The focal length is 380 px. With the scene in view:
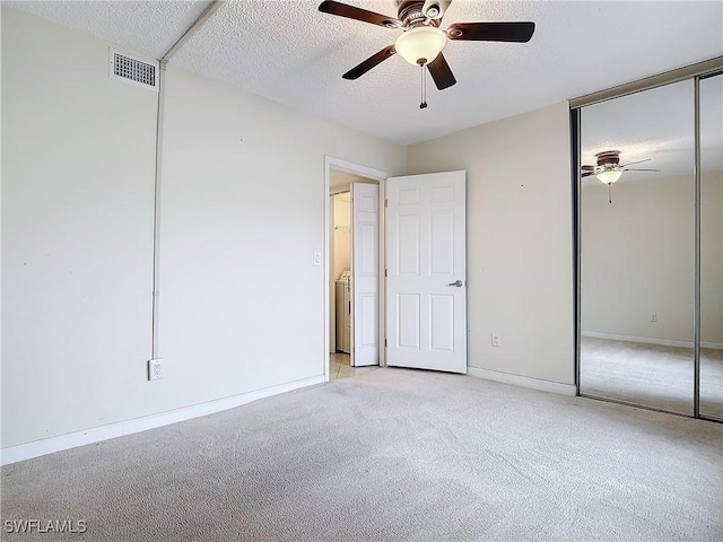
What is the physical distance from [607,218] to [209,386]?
3.42 metres

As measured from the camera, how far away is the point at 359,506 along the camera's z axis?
5.38 feet

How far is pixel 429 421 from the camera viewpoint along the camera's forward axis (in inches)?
102

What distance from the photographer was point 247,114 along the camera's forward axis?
3029mm

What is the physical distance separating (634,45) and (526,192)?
4.28 feet

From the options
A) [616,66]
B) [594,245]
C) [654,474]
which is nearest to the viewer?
[654,474]

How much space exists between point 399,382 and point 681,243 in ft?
8.21

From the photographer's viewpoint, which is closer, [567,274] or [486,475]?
[486,475]

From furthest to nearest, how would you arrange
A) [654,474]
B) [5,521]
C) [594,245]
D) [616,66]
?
1. [594,245]
2. [616,66]
3. [654,474]
4. [5,521]

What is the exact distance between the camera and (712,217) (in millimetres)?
2664

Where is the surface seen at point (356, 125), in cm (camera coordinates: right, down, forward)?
(-5, -145, 376)

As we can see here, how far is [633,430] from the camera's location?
2438 millimetres

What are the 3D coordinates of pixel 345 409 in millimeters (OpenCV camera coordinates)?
(-123, 1041, 2838)

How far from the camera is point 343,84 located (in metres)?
2.89

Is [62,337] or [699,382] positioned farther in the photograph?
[699,382]

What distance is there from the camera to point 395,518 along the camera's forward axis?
1.56 meters

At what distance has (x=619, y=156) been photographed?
3.07 meters

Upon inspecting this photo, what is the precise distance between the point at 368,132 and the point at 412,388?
2600 mm

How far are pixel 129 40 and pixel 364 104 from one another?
5.68ft

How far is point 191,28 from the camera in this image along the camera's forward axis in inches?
88.5

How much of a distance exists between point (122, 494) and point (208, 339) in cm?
116

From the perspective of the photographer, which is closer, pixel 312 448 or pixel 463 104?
pixel 312 448

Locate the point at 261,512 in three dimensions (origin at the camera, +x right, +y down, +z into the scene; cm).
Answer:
(-43, 103, 161)
